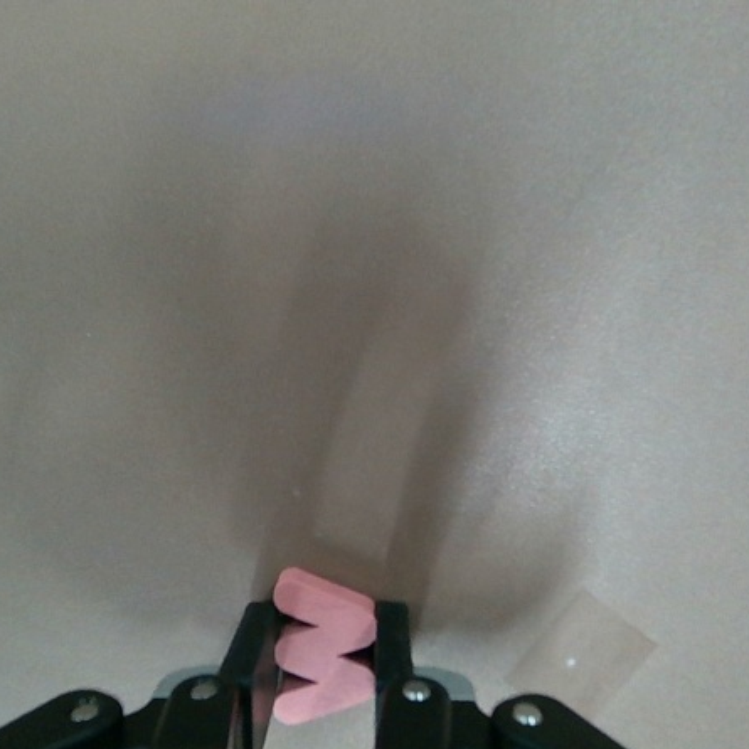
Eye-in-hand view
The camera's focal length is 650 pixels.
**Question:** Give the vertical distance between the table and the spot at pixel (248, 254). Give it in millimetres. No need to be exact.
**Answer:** 0 mm

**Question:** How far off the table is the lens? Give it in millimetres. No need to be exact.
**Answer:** 150 mm

